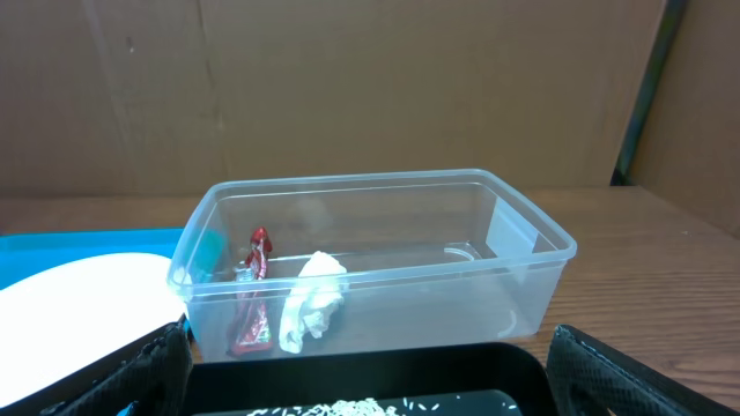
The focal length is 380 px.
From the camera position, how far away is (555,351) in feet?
0.301

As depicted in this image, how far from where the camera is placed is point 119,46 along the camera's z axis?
0.517 m

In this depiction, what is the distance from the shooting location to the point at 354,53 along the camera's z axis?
0.550 m

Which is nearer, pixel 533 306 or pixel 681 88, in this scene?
pixel 533 306

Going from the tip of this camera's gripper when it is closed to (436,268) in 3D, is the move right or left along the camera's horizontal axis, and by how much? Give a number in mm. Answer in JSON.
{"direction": "right", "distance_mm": 53}

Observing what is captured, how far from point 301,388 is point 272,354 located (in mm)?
45

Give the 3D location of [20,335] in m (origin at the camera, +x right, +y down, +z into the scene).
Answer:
(-0.307, 0.115, 0.330)

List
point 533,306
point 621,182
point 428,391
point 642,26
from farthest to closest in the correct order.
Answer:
point 621,182 → point 642,26 → point 533,306 → point 428,391

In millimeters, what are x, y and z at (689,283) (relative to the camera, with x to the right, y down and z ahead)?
(368, 88, 423)

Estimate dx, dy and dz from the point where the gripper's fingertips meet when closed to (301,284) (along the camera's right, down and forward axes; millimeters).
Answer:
(-46, 21, 172)

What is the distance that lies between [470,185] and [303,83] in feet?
0.961

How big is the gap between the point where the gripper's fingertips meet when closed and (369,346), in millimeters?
238

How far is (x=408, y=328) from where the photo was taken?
1.025ft

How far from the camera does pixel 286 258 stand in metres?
0.452

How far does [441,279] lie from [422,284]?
0.015 meters

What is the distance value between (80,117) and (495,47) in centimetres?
63.1

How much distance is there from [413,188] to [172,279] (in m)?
0.275

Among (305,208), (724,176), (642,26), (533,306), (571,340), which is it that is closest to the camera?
(571,340)

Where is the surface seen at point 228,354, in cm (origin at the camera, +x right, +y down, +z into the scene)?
(-11.0, 11.7, 29.6)

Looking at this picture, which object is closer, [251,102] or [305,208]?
[305,208]

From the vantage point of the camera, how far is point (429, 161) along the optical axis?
636 mm

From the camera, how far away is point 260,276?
14.20 inches

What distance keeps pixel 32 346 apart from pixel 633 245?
67.0 centimetres

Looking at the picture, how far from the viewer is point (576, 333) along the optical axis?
3.36 inches

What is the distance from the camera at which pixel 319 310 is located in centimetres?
28.4

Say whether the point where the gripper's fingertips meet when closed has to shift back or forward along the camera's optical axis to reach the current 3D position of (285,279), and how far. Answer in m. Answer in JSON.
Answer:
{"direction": "forward", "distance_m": 0.172}
